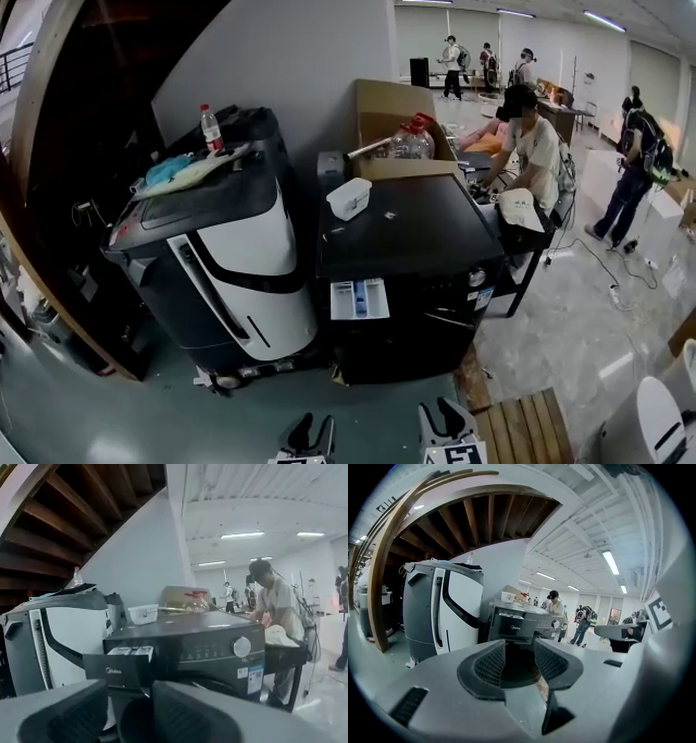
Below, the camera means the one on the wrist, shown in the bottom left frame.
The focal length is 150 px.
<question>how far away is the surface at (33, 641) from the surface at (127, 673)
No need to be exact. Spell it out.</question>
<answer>twenty-four inches</answer>
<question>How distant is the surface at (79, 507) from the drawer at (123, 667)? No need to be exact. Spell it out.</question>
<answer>fifty-five inches</answer>
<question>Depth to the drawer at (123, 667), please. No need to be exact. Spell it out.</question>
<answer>fourteen inches</answer>
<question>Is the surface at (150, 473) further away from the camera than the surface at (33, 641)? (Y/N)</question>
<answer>Y</answer>
